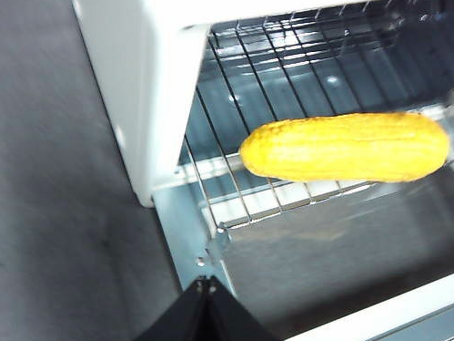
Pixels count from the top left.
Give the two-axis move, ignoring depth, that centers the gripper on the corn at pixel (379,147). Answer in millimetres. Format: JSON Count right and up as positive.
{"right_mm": 108, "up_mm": 15}
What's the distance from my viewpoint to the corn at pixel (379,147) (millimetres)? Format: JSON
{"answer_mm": 261}
